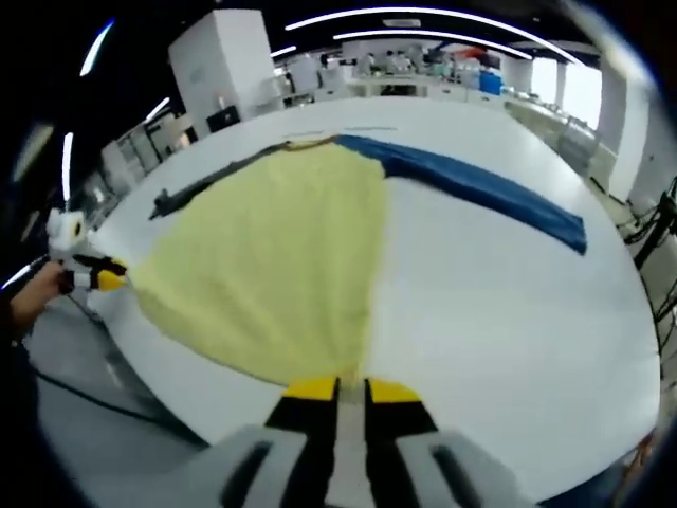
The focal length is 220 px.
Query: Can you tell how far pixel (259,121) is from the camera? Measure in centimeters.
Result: Depth: 78.0 centimeters.
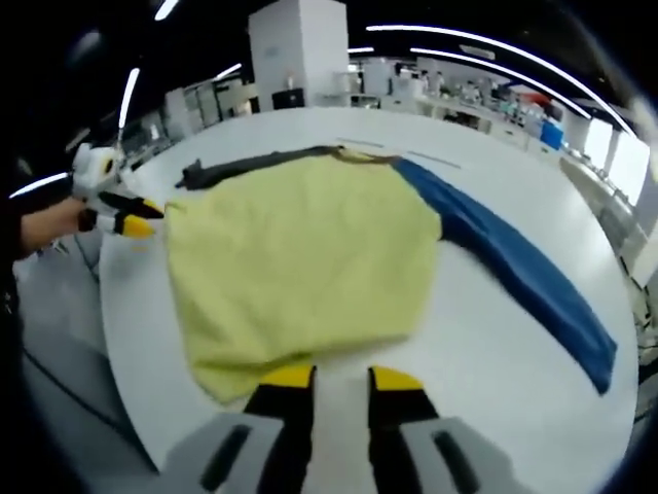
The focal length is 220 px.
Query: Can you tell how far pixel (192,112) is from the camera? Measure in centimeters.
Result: Depth: 361.9 centimeters.
